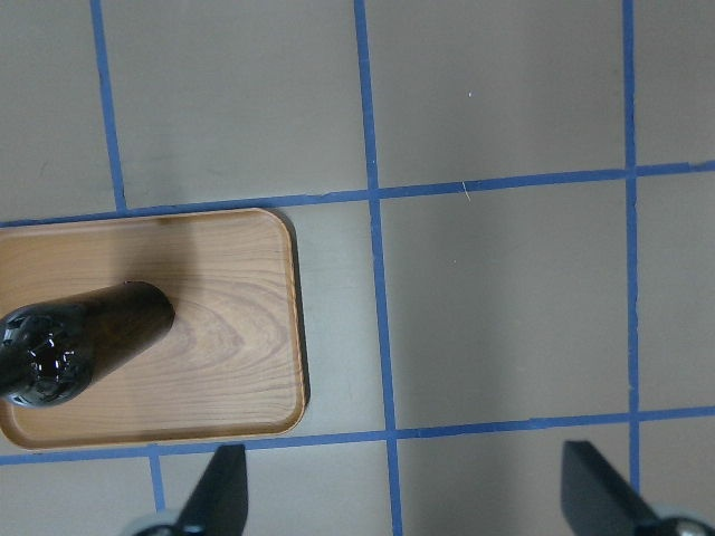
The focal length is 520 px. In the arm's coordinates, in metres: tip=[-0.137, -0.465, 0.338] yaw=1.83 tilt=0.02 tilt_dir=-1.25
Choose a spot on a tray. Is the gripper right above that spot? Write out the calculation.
Tray: at (221, 376)
Going straight down, the gripper lands at: (382, 290)
Gap right in the image ≈ -0.160 m
Gap up in the image ≈ -0.086 m
Image right, in the arm's axes = (cos(yaw), sin(yaw)) = (cos(1.83), sin(1.83)) = (-0.256, 0.967)
Image up, in the arm's axes = (-sin(yaw), cos(yaw)) = (-0.967, -0.256)
Move = gap right * image right + gap up * image up = -0.160 * (-0.256, 0.967) + (-0.086) * (-0.967, -0.256) = (0.124, -0.133) m
New position = tip + move = (-0.137, -0.465) + (0.124, -0.133) = (-0.013, -0.598) m
Length of the move = sqrt(0.124^2 + (-0.133)^2) = 0.182 m
Lined up (within 0.02 m)? 0.182 >= 0.02, so no
